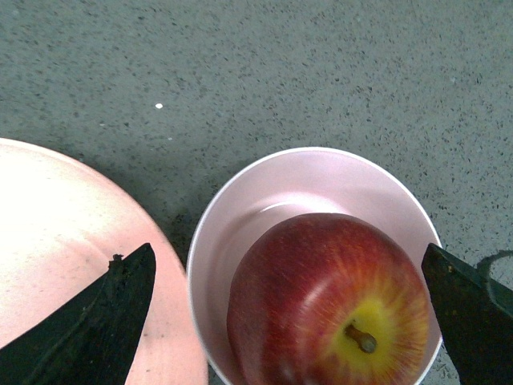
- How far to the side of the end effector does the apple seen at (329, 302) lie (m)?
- 0.013 metres right or so.
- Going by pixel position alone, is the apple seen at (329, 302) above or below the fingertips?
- The apple seen at (329, 302) appears below the fingertips in the 2D image.
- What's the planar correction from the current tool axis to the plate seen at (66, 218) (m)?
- It's 0.106 metres left and 0.023 metres down in the gripper's frame.
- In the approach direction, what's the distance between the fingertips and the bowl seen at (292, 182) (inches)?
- 2.8 inches from the fingertips.
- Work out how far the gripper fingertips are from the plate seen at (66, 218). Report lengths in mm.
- Around 122 millimetres, I'd say.
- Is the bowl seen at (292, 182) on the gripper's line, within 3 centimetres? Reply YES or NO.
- YES
